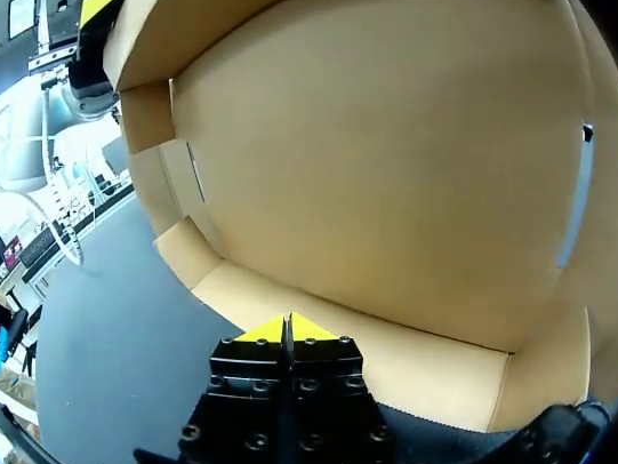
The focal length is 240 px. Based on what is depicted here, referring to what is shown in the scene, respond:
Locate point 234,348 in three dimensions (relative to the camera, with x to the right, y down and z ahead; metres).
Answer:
(-0.026, 0.042, 0.077)

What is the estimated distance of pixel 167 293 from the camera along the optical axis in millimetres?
154

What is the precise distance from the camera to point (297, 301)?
0.438 feet

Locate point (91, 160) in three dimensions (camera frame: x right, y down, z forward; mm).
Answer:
(-2506, -851, 1857)

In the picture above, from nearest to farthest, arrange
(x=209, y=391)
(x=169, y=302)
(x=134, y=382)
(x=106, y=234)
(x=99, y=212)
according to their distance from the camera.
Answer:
(x=209, y=391)
(x=134, y=382)
(x=169, y=302)
(x=106, y=234)
(x=99, y=212)

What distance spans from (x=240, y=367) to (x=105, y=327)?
0.15m

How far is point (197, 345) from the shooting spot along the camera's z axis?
11.0cm

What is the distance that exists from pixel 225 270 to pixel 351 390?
12.9cm

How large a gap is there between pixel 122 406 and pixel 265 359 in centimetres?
10.2

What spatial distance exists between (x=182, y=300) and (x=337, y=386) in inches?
4.91

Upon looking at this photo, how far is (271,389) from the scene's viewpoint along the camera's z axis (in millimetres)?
67

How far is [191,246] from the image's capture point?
162mm

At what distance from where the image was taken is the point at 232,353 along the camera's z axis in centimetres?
7.3

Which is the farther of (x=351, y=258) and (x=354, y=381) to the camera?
(x=351, y=258)

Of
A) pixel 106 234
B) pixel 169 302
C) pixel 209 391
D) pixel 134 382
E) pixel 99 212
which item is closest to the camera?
pixel 209 391

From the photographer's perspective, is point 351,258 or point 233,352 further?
point 351,258

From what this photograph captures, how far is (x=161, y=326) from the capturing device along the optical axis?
12.5cm

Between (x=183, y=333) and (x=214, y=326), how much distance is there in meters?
0.02

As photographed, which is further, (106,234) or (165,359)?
(106,234)

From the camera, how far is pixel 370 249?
0.10m

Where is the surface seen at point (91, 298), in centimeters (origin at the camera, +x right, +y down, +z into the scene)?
(-22.5, 7.1, 16.8)

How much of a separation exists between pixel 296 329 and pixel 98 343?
161 mm

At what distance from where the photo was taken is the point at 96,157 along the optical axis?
74.71 inches
